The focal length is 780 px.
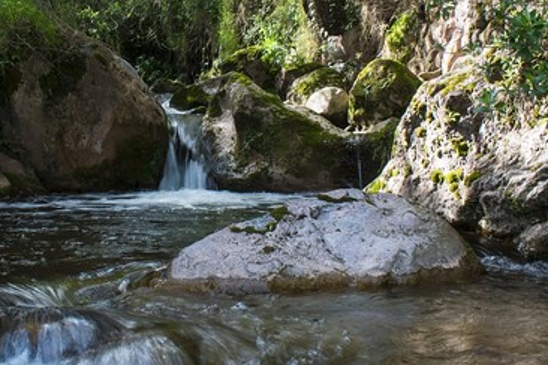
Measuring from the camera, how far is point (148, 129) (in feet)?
33.6

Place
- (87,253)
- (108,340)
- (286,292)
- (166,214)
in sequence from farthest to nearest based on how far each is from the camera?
1. (166,214)
2. (87,253)
3. (286,292)
4. (108,340)

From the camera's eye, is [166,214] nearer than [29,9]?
Yes

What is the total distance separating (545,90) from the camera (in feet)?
14.0

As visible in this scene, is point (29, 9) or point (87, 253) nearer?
point (87, 253)

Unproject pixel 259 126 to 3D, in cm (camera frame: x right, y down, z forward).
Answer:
(-18, -71, 980)

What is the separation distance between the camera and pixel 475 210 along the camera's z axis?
6216mm

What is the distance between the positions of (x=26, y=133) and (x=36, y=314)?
240 inches

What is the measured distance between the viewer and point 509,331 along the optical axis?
3.89m

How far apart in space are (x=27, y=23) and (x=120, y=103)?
1.59 metres

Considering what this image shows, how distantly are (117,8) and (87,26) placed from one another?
668mm

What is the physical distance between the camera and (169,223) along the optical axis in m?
7.14

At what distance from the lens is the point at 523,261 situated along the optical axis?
5475 millimetres

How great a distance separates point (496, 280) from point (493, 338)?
1.24 meters

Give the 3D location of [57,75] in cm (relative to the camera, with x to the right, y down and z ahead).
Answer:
(-280, -138, 989)

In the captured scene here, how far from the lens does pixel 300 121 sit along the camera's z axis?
9.71 m

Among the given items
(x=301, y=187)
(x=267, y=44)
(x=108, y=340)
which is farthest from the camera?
(x=267, y=44)

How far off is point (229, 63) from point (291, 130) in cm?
575

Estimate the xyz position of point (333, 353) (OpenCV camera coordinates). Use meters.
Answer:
(0.26, 0.77, 3.62)

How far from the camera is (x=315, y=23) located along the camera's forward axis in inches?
504

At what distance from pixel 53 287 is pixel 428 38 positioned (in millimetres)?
7143

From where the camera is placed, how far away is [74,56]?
10.0 m

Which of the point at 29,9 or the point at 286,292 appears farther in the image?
the point at 29,9
